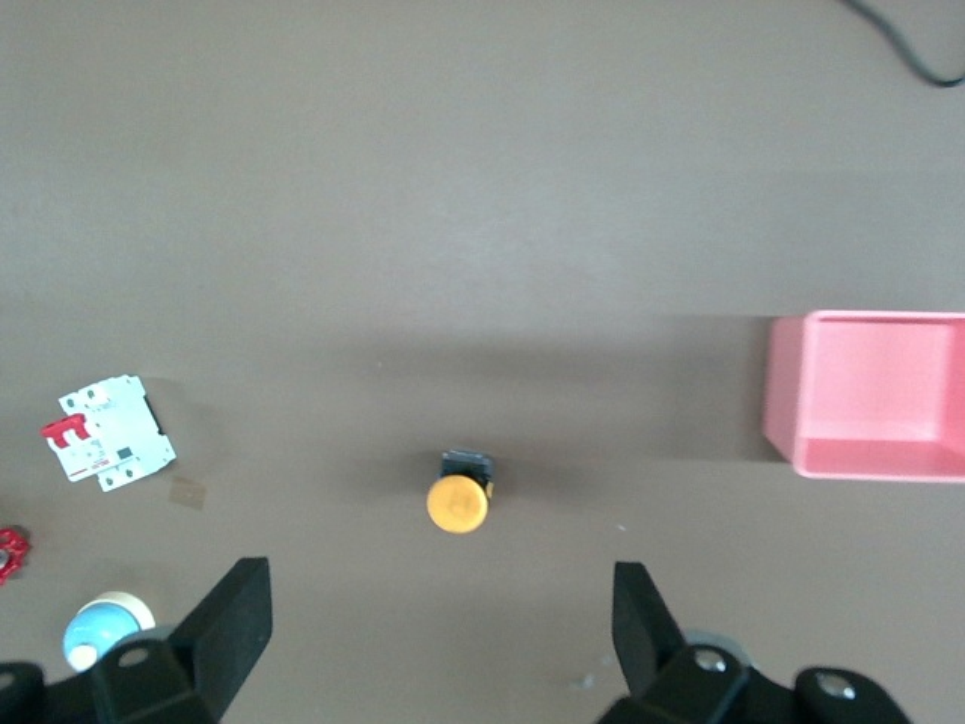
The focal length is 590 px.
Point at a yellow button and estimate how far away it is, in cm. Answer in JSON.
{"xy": [457, 501], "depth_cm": 38.5}
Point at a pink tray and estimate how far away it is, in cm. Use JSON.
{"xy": [866, 385], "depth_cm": 43.5}
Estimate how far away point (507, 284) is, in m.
0.444
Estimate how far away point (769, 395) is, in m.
0.435
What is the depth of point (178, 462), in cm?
47.5
